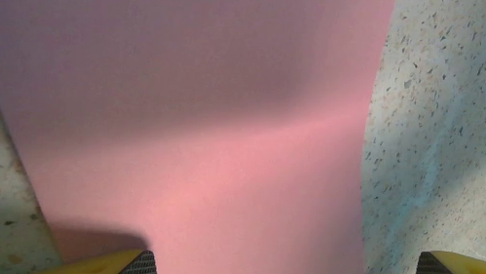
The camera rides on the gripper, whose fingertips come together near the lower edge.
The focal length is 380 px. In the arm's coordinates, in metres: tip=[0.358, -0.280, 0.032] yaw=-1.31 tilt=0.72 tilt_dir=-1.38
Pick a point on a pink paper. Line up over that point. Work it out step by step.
Pink paper: pixel (182, 84)
Spot straight below the gripper: (232, 218)
Gap right in the picture ~ -0.009 m
Gap up in the picture ~ 0.044 m
Picture right, in the arm's axes = (cos(yaw), sin(yaw)) = (cos(-1.31), sin(-1.31)) = (0.258, -0.966)
Picture up, in the arm's axes = (-sin(yaw), cos(yaw)) = (0.966, 0.258)
Move = gap right * picture right + gap up * picture up = -0.009 * (0.258, -0.966) + 0.044 * (0.966, 0.258) = (0.040, 0.020) m
New position = tip + move = (0.358, -0.280) + (0.040, 0.020) = (0.398, -0.260) m
Distance to move = sqrt(0.040**2 + 0.020**2) = 0.045 m
Lined up already (within 0.02 m)? 0.045 >= 0.02, so no
